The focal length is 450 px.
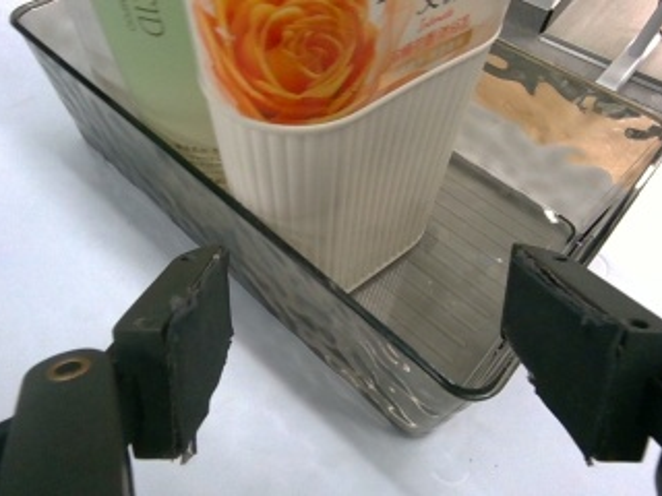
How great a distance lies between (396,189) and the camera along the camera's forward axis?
0.17 meters

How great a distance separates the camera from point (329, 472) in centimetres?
17.9

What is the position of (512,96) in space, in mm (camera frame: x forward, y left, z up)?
(224, -90, 76)

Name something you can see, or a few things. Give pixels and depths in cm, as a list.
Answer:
- tray [325, 319]: 15.9 cm
- cream bottle [346, 156]: 13.2 cm

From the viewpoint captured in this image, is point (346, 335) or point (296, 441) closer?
point (346, 335)

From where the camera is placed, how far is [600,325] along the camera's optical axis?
70 mm

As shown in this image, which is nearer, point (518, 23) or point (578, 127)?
point (578, 127)

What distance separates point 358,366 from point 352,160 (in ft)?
0.26

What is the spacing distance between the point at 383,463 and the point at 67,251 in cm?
18.4

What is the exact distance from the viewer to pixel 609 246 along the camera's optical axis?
0.792 feet

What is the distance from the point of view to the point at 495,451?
0.18 m

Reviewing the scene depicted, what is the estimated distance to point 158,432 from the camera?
0.229ft

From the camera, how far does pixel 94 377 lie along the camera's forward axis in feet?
0.21

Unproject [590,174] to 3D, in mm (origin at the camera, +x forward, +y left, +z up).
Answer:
(221, -128, 36)

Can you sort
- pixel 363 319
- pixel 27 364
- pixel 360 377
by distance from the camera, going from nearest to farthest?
1. pixel 363 319
2. pixel 360 377
3. pixel 27 364

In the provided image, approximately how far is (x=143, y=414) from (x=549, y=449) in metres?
0.18

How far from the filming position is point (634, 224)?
25.0cm

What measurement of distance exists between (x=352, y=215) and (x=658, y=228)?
0.640 ft
